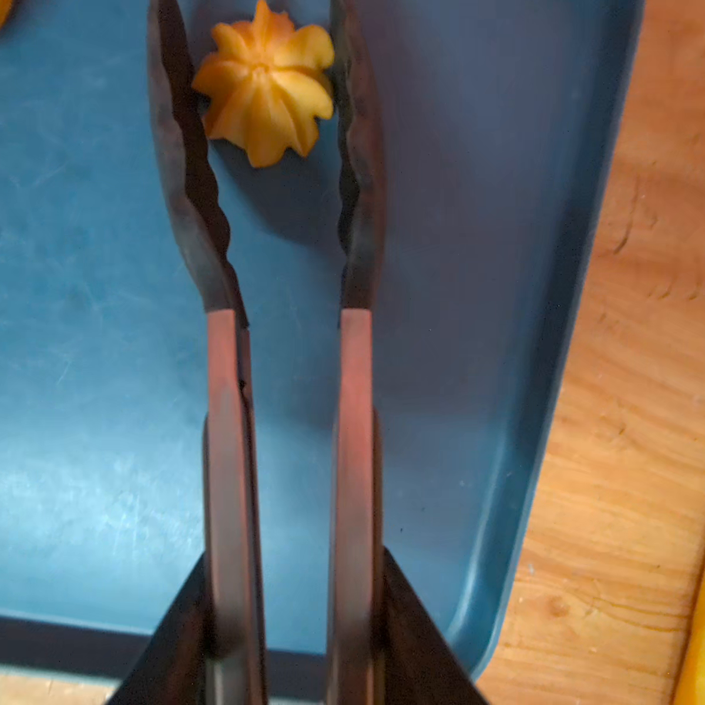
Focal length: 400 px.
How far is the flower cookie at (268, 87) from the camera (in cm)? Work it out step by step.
Real span ~ 3.9 cm
Edge pixels: (205, 57), (331, 117)
Apparent span = sqrt((331 - 205)**2 + (117 - 57)**2) = 140 px
Distance = focal length * real span / apparent span = 400 * 3.9 / 140 = 11.1 cm
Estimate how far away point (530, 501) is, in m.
0.140
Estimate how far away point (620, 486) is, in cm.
15.7
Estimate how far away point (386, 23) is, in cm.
13.1
